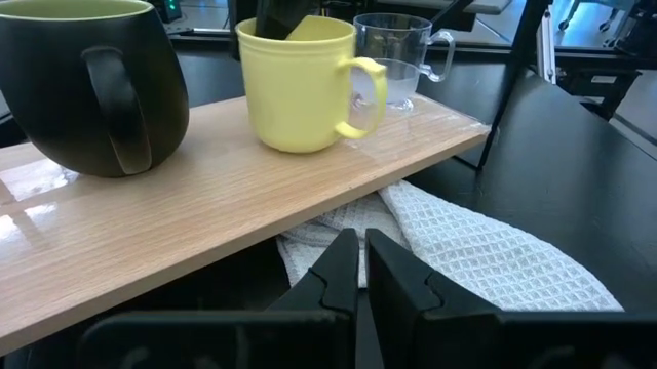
Query: Can you estimate how far the green mug near column 87, row 87 is from the shelf near column 185, row 205?
A. 5.1 cm B. 8.8 cm C. 2.9 cm
Result: B.
Query: Can you estimate how far the point at column 417, row 99 is from the point at column 30, row 44?
A. 32.6 cm B. 16.3 cm
Result: A.
Query: Can you estimate how far the point at column 80, row 74 is from the point at column 557, row 261?
A. 31.7 cm B. 45.9 cm
Result: A.
Query: Can you estimate how far the point at column 115, row 301 is from the point at column 638, row 120?
A. 236.3 cm B. 162.4 cm C. 343.7 cm D. 111.7 cm
Result: C.
Query: Let me know the depth of the shelf near column 185, row 205.
A. 22.4 cm B. 64.7 cm C. 110.0 cm D. 38.1 cm
Result: A.
Query: Is the point at column 80, row 74 at a shallower depth than the point at column 487, row 19?
A. No B. Yes
Result: B.
Query: Tell which is farther away: the point at column 115, row 301 or the point at column 417, row 99.
A. the point at column 115, row 301 B. the point at column 417, row 99
Result: B.
